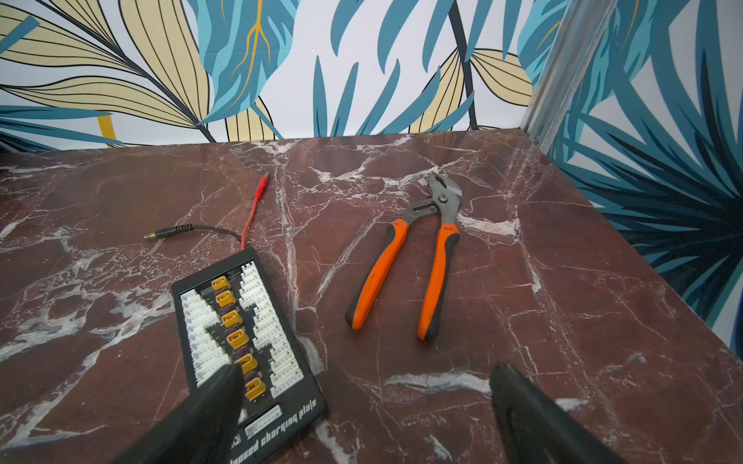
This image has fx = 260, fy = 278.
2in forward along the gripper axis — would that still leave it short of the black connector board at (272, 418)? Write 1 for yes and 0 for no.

0

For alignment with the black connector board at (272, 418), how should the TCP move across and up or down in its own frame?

0.05m left, 0.07m down.

